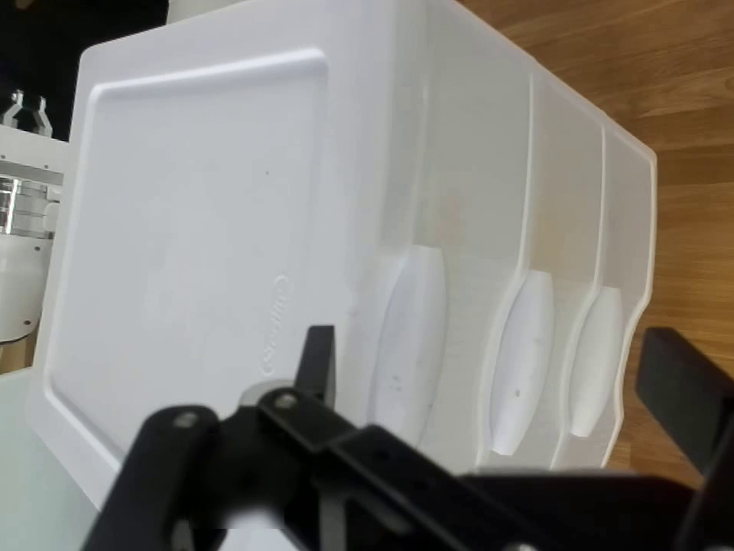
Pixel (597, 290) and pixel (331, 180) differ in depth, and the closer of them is pixel (331, 180).
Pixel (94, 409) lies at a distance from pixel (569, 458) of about 292 millimeters.
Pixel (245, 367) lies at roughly 244 millimeters from the camera.
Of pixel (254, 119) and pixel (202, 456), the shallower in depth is pixel (202, 456).
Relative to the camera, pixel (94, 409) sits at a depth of 362 millimeters.
